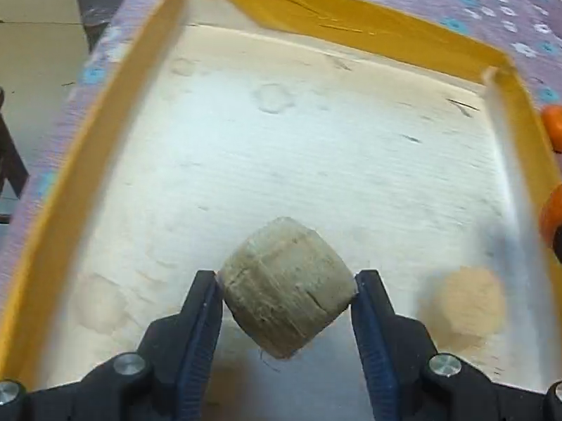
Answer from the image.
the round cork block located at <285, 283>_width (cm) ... 3.0
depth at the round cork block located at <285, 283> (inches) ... 4.0
